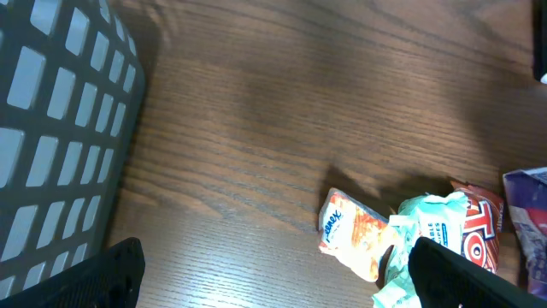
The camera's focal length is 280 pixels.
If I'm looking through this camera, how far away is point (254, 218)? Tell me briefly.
Close to 256 mm.
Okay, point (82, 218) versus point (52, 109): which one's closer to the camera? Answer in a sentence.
I'd say point (52, 109).
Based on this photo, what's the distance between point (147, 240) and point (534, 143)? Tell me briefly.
Around 381 mm, point to point.
